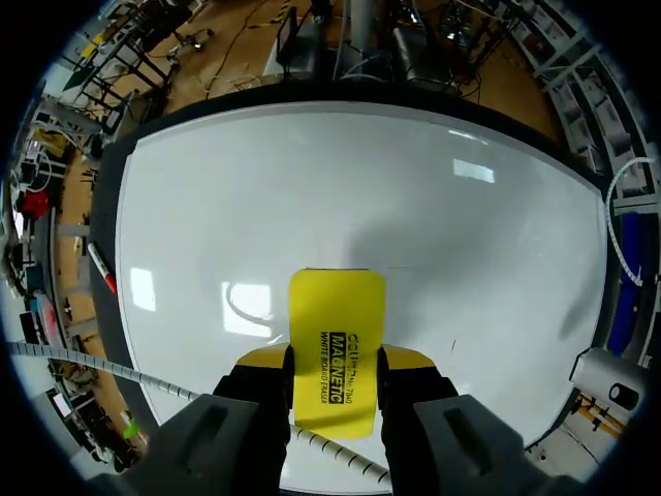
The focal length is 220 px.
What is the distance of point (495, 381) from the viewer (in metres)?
0.184

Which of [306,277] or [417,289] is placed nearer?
[306,277]

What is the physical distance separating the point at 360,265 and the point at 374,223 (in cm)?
3.8

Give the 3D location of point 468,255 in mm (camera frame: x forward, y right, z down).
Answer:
(182, 128, 3)

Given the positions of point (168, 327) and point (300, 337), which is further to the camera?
point (168, 327)

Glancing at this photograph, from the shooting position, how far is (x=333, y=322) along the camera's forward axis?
103 mm

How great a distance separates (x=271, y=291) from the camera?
0.625ft

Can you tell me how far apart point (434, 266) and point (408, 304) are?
42mm

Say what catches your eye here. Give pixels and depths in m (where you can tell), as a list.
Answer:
- whiteboard [310,185]: 0.187 m
- probe [609,384]
- eraser [337,345]: 0.102 m

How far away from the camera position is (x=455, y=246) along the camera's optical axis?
0.183 meters

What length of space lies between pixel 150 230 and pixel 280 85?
0.234 metres

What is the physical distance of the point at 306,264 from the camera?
0.189m

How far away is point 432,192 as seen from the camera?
18.2 centimetres

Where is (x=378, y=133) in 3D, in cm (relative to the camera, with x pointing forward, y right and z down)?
(18.3, 4.1, -11.3)

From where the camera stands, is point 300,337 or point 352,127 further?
point 352,127

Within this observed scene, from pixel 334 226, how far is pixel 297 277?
9.1cm

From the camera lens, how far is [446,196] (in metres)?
0.182

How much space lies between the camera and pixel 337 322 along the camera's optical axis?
10.3cm
